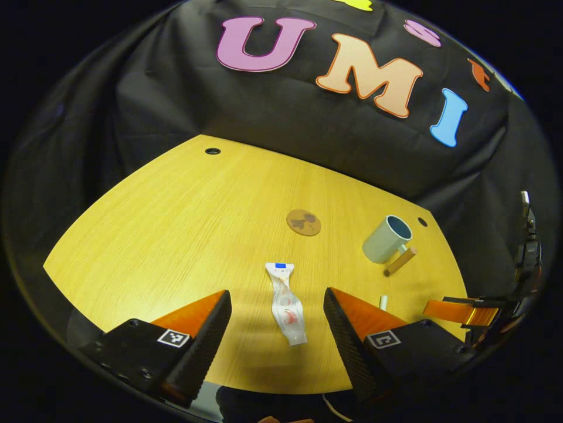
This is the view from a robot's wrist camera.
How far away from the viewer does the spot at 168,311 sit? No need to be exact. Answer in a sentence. Its depth is about 186 mm.
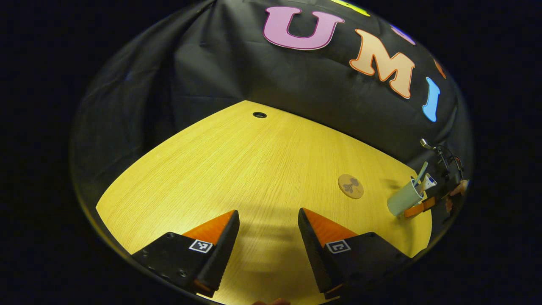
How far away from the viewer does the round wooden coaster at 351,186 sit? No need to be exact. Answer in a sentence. Its depth is about 283 mm.
